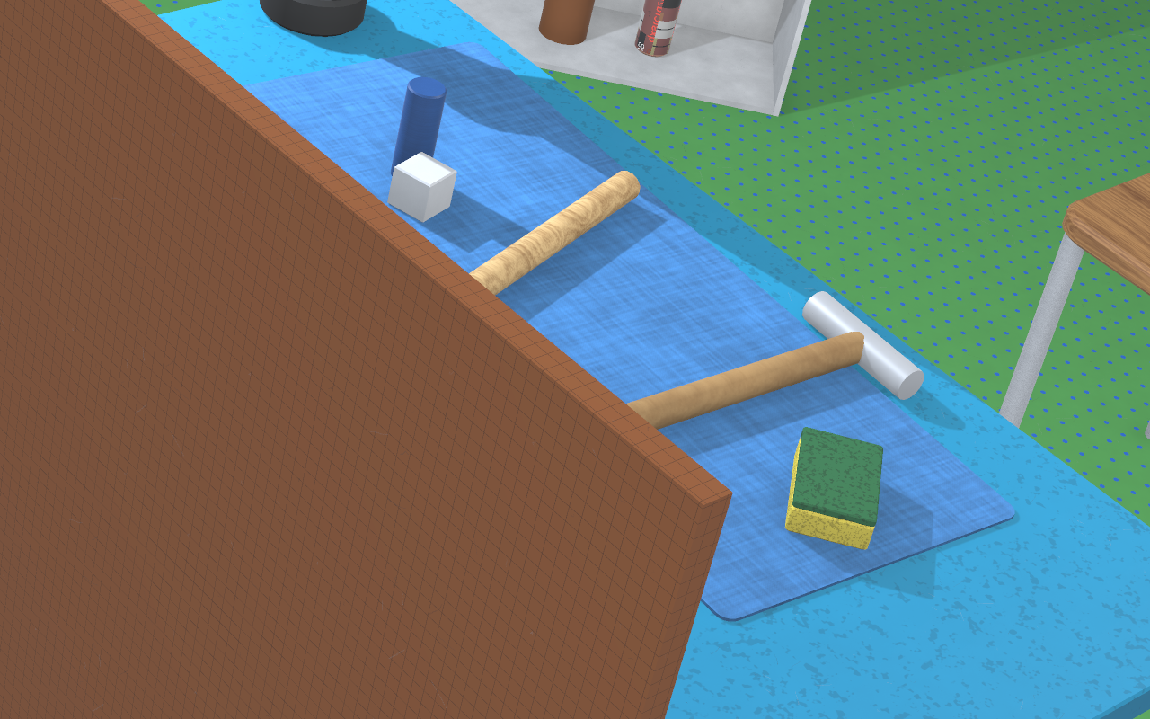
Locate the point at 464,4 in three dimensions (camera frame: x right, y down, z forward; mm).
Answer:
(-165, -533, 4254)

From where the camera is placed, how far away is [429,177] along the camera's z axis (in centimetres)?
218.8

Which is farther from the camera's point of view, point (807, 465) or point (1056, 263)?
point (1056, 263)

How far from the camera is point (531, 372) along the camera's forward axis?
1403mm

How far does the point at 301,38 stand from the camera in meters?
2.396

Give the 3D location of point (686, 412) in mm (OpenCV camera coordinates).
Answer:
(81, 39, 2046)

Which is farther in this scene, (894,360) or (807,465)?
(894,360)

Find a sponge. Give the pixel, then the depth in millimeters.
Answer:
(835, 488), 1982 millimeters

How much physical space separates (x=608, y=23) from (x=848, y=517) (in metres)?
2.421

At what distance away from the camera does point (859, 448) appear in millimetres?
2027

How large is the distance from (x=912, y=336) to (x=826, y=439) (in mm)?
1781

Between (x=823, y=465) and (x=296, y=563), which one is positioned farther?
(x=823, y=465)

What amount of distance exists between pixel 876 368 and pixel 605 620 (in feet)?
2.527

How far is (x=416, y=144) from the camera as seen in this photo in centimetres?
221.5

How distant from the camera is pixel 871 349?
214.8cm

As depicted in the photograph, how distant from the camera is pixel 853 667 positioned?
1.878m

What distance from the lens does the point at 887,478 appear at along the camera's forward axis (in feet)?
6.734

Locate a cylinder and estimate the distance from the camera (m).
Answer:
[420, 119], 2.202 m

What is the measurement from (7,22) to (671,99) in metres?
2.542
